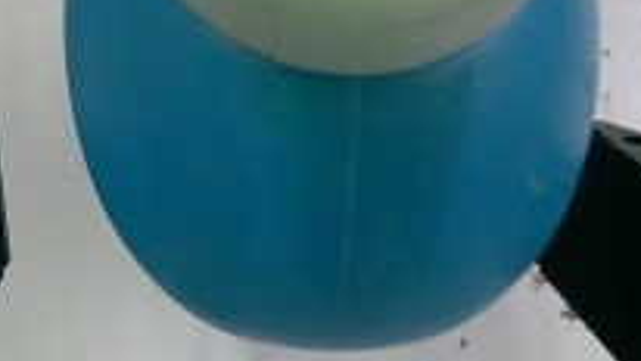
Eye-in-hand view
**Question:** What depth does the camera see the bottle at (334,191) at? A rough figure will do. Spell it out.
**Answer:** Seven centimetres.

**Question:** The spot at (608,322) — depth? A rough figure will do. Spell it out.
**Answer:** Ten centimetres.

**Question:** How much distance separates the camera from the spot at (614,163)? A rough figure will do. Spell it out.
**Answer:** Nine centimetres.

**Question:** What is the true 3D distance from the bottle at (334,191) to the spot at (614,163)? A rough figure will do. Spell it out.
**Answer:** Four centimetres.

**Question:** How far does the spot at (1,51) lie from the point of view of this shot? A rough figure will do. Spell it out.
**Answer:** Twenty-two centimetres.

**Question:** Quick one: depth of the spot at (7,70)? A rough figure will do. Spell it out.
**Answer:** Twenty-two centimetres.

